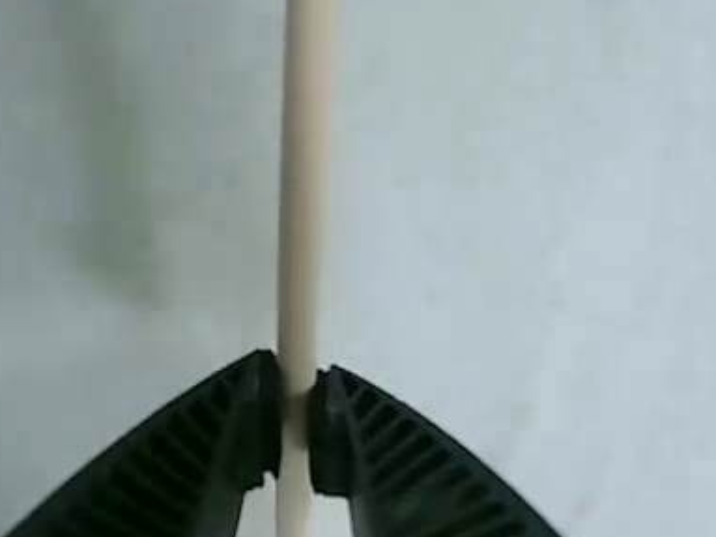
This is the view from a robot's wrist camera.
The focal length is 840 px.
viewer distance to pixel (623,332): 16.3 cm
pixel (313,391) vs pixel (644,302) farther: Pixel (644,302)
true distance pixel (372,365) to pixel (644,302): 5.4 cm
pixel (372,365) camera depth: 15.3 cm
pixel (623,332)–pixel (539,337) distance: 1.7 cm
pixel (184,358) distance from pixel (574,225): 7.5 cm
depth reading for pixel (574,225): 15.7 cm
